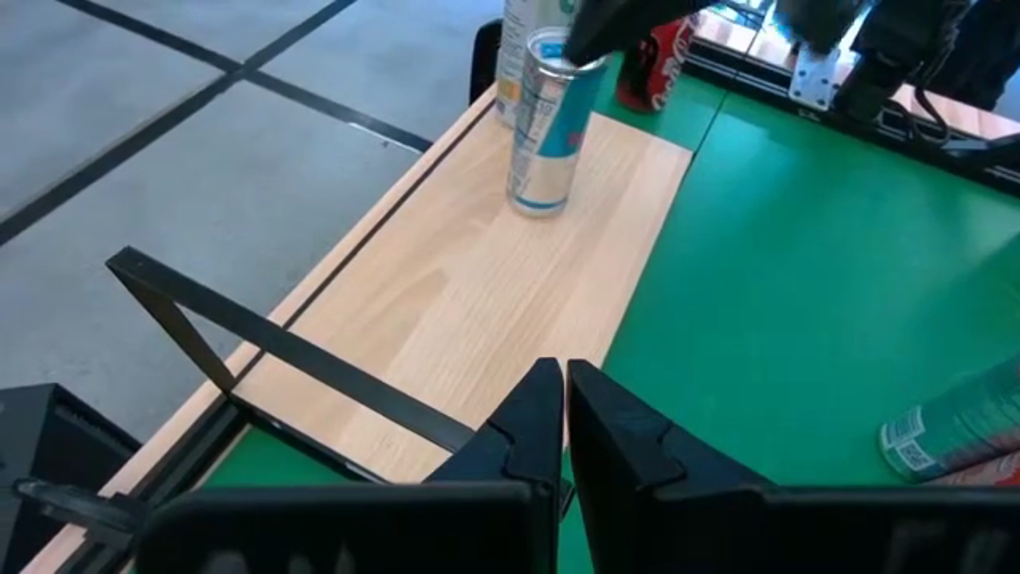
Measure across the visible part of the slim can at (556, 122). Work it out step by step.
Physical size ≈ 5.2 cm
Edge pixels: (516, 116), (586, 127)
Size in the image = √((586 − 516)² + (127 − 116)²) = 71 px
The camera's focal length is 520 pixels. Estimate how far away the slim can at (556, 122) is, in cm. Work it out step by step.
Depth = focal length × physical size ÷ size in the image = 520 × 5.2 ÷ 71 = 38.1 cm
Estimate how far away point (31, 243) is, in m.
1.314
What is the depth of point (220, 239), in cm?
137.2
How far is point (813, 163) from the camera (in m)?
0.616
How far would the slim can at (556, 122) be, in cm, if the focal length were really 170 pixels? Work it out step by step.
Depth = focal length × physical size ÷ size in the image = 170 × 5.2 ÷ 71 = 12.5 cm
